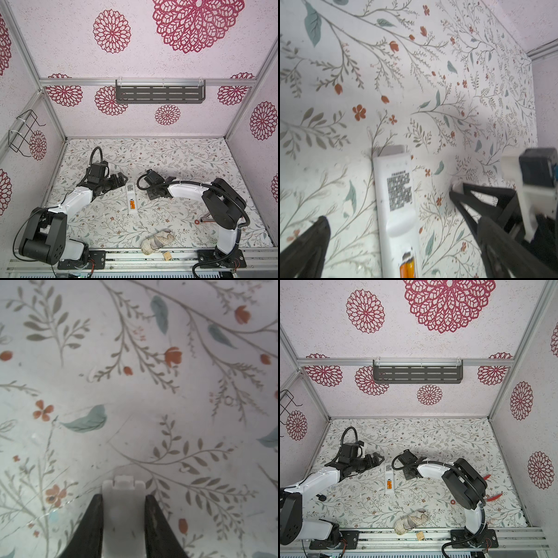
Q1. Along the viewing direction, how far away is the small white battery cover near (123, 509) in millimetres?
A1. Approximately 95 mm.

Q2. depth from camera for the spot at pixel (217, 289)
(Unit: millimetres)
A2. Approximately 105 mm.

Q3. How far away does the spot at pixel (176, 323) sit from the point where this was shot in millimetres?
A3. Approximately 102 mm.

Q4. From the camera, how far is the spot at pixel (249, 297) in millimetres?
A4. Approximately 109 mm.

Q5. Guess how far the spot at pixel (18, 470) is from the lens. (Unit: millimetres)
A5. Approximately 90 mm.

